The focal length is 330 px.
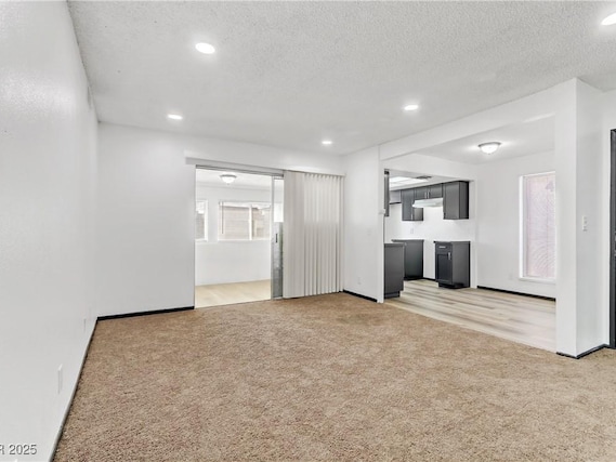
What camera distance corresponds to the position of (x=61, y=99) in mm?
2006

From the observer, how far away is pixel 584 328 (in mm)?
2938

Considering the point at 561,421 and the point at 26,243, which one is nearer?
the point at 26,243

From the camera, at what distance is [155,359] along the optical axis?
2959mm

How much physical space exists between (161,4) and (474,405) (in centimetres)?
322

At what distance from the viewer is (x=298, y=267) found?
5.66 m

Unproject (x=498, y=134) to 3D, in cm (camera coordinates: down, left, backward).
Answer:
(-131, -259, -434)

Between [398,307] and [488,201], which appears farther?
[488,201]

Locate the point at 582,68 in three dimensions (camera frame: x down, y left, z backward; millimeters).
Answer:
(-1391, -2358, -2712)

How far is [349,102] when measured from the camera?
11.8 ft

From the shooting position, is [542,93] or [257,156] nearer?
[542,93]

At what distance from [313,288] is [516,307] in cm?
322

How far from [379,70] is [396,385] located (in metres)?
2.58

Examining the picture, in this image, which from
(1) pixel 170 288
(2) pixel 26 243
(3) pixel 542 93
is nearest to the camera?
(2) pixel 26 243

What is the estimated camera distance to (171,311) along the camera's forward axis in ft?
15.4

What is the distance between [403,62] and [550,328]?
3474mm

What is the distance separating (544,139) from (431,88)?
2.62 metres

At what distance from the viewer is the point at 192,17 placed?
2183 millimetres

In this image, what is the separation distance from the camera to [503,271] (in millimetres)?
6084

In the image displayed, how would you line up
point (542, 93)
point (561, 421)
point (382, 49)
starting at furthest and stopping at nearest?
point (542, 93) > point (382, 49) > point (561, 421)

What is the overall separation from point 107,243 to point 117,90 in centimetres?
198

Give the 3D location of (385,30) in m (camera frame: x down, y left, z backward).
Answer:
(-1.40, -0.55, -2.28)

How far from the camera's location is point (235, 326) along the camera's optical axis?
13.2 feet
